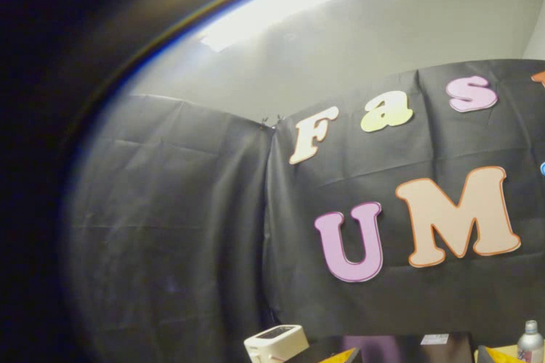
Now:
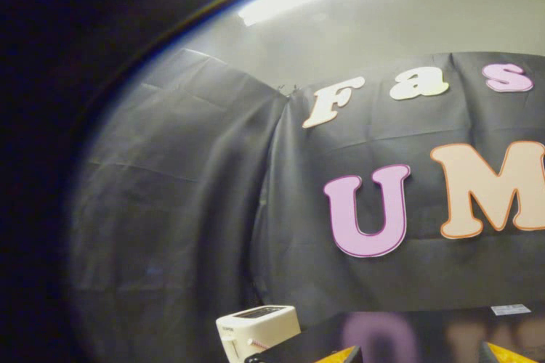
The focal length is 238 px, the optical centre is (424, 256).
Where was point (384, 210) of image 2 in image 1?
[364, 243]
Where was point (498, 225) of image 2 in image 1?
[459, 253]
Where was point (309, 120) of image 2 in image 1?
[294, 155]
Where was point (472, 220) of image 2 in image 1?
[435, 250]
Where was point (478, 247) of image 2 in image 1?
[444, 272]
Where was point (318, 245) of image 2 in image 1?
[317, 271]
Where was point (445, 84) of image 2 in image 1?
[409, 111]
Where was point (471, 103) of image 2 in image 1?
[435, 129]
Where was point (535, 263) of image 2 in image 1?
[496, 283]
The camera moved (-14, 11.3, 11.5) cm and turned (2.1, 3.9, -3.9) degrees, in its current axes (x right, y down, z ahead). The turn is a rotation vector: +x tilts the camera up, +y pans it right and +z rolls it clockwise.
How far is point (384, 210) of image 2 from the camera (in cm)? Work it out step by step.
Same point in image 1: (364, 243)
Lens distortion: too large to triangulate
Estimated depth ≈ 67.3 cm
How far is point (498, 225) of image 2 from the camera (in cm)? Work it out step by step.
Same point in image 1: (459, 253)
Lens distortion: too large to triangulate
Estimated depth ≈ 61.5 cm
